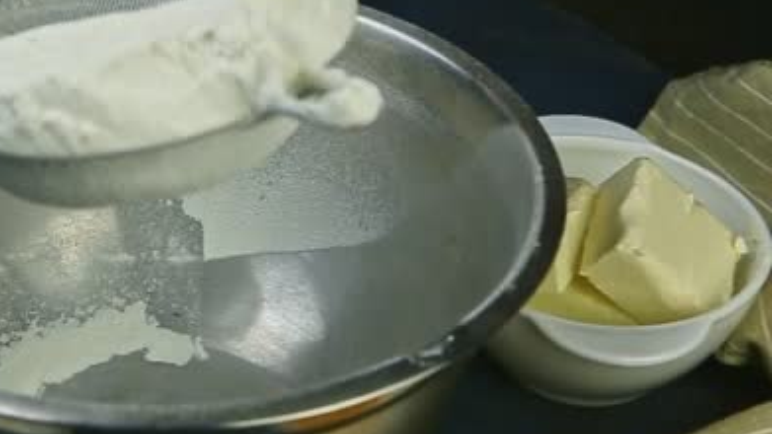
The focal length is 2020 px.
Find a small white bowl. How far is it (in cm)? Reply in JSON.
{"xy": [630, 346], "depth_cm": 80.8}
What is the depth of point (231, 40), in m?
0.699
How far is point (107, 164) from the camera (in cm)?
71.7
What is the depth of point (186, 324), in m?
0.874
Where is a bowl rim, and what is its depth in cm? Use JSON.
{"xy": [178, 415], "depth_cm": 64.5}
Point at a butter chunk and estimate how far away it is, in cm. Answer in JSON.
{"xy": [658, 247], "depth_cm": 80.8}
